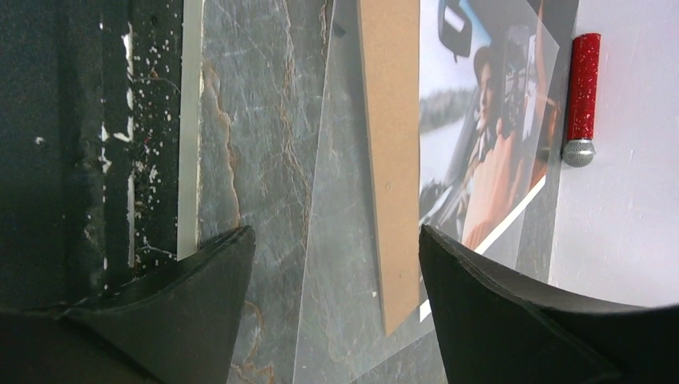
Measure the red glittery tube for me, longest side.
A. 4.0 inches
B. 1.3 inches
C. 2.3 inches
D. 7.1 inches
D.
Checking: how far is the red glittery tube from my camera right now?
A. 23.3 inches
B. 10.8 inches
C. 50.4 inches
D. 5.0 inches
A.
